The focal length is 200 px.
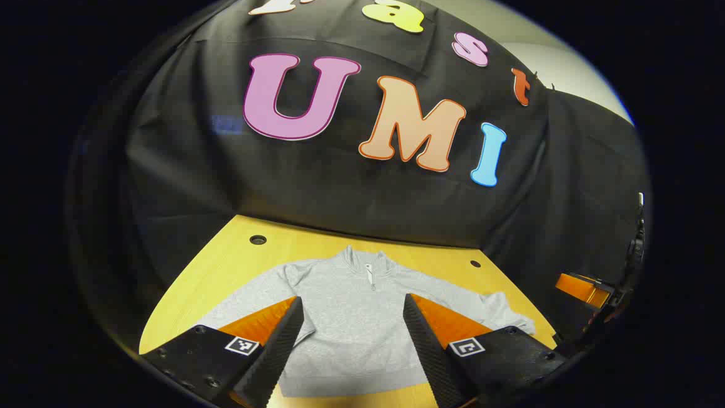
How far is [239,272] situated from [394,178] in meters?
0.536

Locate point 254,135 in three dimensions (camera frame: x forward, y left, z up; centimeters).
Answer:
(49.5, 31.5, 23.6)

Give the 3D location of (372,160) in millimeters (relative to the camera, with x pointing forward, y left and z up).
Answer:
(584, -31, 148)

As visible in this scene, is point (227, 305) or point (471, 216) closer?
point (227, 305)

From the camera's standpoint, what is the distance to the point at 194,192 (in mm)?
493

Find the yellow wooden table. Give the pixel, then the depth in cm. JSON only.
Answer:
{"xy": [219, 265], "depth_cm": 37.3}

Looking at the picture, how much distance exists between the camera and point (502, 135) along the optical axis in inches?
23.61

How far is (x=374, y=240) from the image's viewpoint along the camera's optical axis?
2.299 feet

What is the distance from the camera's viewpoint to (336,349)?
0.866ft

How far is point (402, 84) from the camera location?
1.560 ft

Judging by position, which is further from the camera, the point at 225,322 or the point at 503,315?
the point at 503,315

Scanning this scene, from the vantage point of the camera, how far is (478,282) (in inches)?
22.26

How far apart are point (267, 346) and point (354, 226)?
0.615 m

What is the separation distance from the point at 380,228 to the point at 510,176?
622 mm

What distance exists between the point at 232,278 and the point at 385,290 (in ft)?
1.247

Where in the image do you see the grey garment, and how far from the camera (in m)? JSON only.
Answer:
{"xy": [356, 321], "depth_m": 0.351}

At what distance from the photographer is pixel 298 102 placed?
465mm

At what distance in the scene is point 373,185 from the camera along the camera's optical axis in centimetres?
62.3
